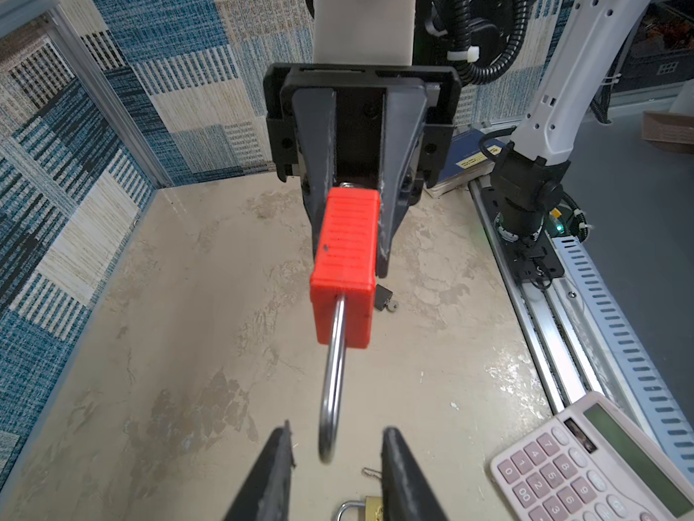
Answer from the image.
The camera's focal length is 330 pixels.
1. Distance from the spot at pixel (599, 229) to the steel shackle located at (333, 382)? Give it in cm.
61.0
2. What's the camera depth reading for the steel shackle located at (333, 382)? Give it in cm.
9.6
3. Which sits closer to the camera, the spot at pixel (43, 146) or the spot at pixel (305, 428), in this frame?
spot at pixel (305, 428)
